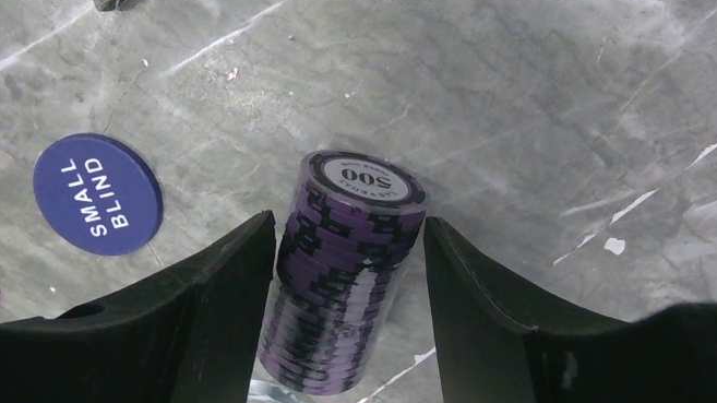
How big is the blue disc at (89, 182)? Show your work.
Actual size: about 4.7 cm
Edges: (58, 141), (138, 247)
Size in the image = sqrt((138 - 58)^2 + (247 - 141)^2) = 133 px
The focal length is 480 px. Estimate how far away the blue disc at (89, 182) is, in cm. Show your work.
Depth = focal length * actual size / size in the image = 480 * 4.7 / 133 = 17.0 cm
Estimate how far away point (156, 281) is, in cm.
9.1
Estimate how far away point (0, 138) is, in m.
0.171
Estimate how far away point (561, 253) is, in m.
0.166
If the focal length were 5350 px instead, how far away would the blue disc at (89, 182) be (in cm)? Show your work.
Depth = focal length * actual size / size in the image = 5350 * 4.7 / 133 = 189.1 cm
